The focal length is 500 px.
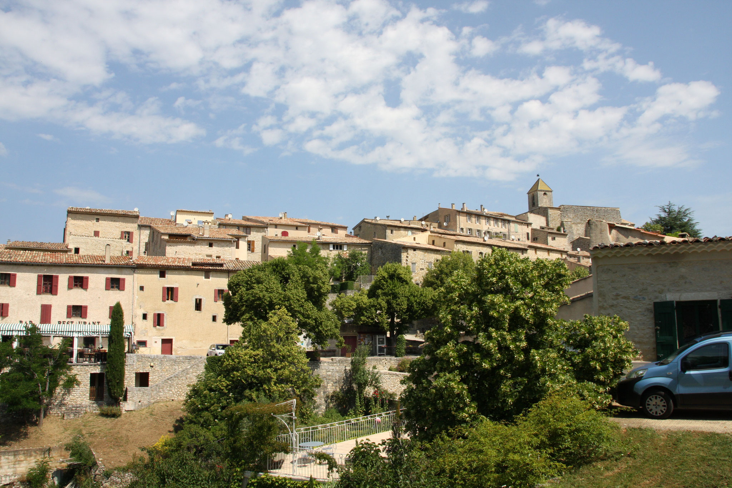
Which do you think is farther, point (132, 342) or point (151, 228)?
point (151, 228)

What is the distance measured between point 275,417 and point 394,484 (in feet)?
34.2

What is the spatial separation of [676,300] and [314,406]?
2213 centimetres

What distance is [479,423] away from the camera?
13523 mm

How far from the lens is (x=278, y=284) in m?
33.5

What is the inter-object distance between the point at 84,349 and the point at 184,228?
1820cm

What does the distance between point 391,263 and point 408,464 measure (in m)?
30.6

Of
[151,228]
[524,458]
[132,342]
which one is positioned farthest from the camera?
[151,228]

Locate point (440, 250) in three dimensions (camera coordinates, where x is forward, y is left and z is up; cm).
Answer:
(5366, -797, -65)

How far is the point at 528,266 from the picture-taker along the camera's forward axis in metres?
15.2

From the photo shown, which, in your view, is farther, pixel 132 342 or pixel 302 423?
pixel 132 342

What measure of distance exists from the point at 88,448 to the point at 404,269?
81.8 ft

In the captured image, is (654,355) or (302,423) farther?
(302,423)

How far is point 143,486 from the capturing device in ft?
73.8

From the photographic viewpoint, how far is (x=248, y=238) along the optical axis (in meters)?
58.1

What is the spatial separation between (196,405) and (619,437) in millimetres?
23086

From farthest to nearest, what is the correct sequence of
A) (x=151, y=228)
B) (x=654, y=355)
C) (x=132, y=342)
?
(x=151, y=228) → (x=132, y=342) → (x=654, y=355)

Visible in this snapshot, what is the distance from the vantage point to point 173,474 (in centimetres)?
2231

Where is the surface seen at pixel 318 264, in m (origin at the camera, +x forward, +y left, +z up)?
(43.16, 4.04, -1.75)

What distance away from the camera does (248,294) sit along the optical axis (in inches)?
1281

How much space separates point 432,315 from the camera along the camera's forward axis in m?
40.5

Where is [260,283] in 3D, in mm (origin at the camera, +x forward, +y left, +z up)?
(33188, 6963, -2624)

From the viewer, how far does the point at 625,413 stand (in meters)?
13.5
